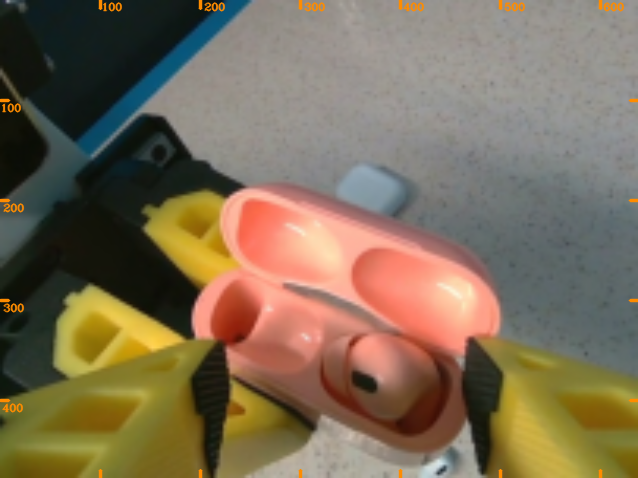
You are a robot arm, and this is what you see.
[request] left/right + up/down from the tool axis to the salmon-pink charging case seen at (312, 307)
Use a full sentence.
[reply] For the TCP to aim directly at the salmon-pink charging case seen at (312, 307), the required in-plane correction is 0.7cm to the left and 0.1cm up.
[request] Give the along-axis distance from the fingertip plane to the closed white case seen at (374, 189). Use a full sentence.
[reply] Projected onto the approach axis, the distance from the fingertips to the closed white case seen at (374, 189) comes to 30.2cm.
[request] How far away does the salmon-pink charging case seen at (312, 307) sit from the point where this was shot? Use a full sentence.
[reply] The photo places the salmon-pink charging case seen at (312, 307) at a depth of 10.5cm.
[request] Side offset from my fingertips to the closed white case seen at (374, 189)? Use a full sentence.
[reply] Laterally, the closed white case seen at (374, 189) lies away from the gripper tips by 2.8cm to the right.
